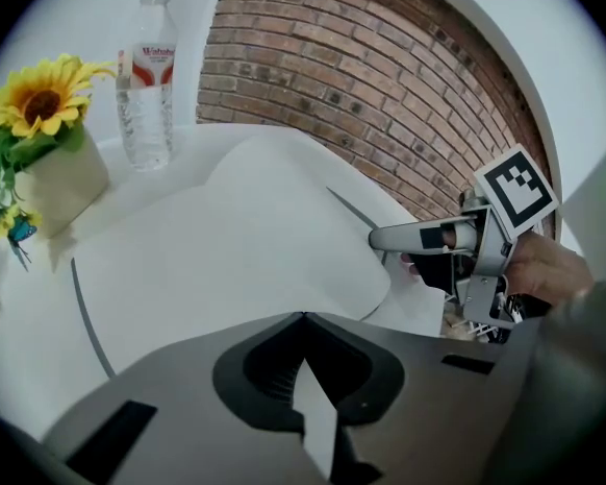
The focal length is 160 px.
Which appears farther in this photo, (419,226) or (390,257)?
(390,257)

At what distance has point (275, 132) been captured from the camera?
1.237 feet

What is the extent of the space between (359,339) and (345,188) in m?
0.28

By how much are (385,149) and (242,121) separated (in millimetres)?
554

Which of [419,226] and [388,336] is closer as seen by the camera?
[388,336]

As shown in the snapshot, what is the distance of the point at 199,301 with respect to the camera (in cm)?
9.7

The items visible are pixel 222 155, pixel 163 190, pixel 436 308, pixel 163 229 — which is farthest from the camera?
pixel 222 155

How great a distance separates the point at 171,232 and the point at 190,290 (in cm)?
6.1

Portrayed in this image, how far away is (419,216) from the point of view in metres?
0.69

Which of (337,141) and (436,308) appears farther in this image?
(337,141)

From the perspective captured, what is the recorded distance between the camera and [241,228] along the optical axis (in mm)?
148

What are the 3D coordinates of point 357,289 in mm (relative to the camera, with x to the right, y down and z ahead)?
(54, 47, 147)

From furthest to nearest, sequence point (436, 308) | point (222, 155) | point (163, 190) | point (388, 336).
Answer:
1. point (222, 155)
2. point (436, 308)
3. point (163, 190)
4. point (388, 336)

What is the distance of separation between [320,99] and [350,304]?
59.4 centimetres

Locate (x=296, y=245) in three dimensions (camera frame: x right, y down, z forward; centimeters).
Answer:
(-0.7, 0.3, 15.6)

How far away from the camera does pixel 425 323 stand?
154mm

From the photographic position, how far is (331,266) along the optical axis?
0.15 metres

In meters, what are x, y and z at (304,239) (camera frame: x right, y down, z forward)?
(0.002, -0.003, 0.164)

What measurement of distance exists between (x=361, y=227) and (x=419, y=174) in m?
0.58

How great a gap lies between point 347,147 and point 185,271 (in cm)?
61.2

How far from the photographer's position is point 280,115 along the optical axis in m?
0.45

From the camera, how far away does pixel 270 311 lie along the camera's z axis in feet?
0.36

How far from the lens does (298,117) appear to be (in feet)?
1.49
